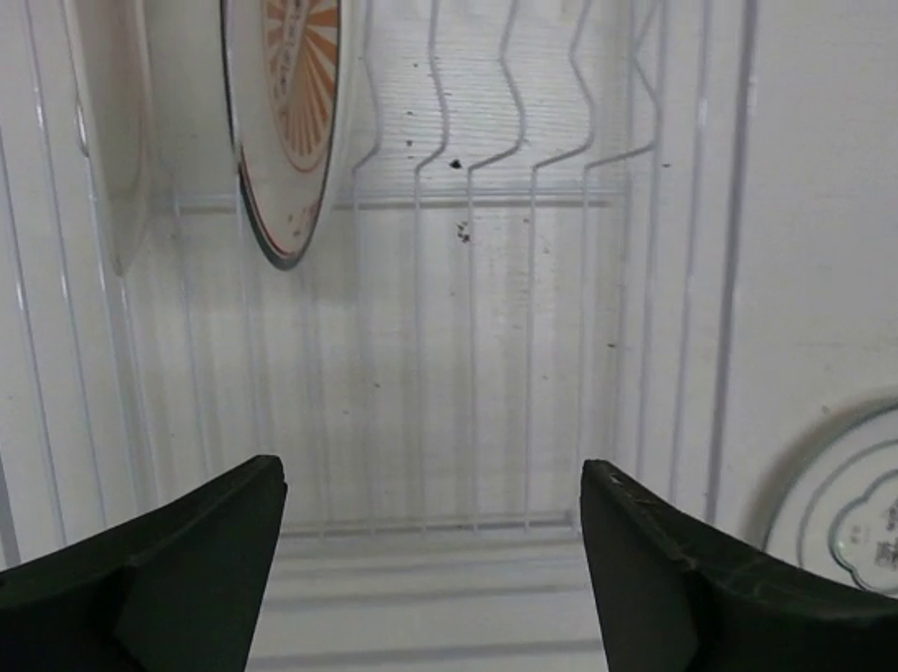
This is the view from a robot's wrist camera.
Operator: Is the gripper to the left or right of the small round shallow plate located at column 885, row 513 in the image?
Robot: Left
Operator: Which way, left or right, should the dish rack located at column 574, row 262 be dragged across the image to reach the small round shallow plate located at column 885, row 513?
Robot: Right
Operator: Image-space vertical direction of the small round shallow plate located at column 885, row 513 relative to the dish rack located at column 574, row 262: up or down?
Robot: Down
